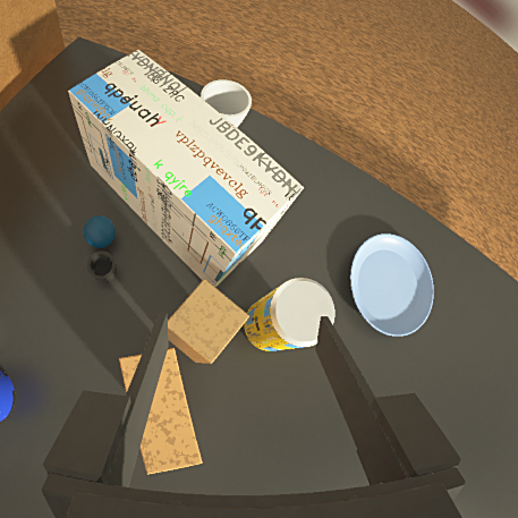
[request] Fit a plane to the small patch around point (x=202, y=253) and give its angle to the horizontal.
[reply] Approx. 90°
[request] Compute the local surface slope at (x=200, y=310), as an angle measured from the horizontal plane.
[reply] Approx. 0°
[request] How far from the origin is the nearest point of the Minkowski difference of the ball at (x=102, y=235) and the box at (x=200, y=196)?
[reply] Approx. 35 mm
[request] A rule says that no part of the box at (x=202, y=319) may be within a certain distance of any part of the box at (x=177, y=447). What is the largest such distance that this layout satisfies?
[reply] Approx. 11 mm
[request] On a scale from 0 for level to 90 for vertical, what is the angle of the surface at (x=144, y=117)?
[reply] Approx. 0°
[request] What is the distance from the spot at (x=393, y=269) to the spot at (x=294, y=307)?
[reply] Approx. 250 mm
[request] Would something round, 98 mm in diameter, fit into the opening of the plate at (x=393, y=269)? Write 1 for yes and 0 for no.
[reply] 1
